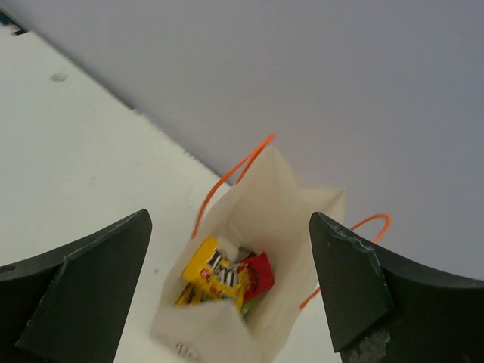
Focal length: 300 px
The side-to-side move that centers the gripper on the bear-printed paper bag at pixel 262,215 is 3.4 centimetres right.
